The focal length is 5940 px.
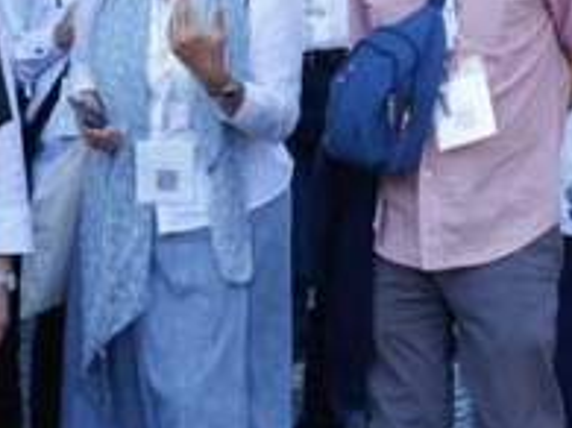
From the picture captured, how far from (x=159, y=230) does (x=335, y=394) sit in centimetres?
327

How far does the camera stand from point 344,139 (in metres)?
12.7

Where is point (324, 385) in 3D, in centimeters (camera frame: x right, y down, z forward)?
(11, 48, 1660)

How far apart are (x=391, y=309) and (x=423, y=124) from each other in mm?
455

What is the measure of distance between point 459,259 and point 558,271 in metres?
0.30

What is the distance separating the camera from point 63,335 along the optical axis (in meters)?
14.7

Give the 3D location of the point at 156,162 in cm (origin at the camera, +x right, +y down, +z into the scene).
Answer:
(-29, -12, 1338)

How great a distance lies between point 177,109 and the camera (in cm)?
1343

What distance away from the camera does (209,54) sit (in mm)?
12911

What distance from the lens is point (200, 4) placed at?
13429 millimetres

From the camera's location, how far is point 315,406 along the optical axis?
16520 millimetres

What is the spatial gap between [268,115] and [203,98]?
0.57 ft

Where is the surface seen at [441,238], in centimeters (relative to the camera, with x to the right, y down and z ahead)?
(33, 5, 1265)

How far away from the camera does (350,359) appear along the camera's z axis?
1327 cm

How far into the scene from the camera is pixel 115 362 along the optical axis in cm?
1362

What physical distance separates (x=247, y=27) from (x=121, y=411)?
94cm

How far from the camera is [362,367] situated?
13.2 meters

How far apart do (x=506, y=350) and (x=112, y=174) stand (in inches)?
51.3
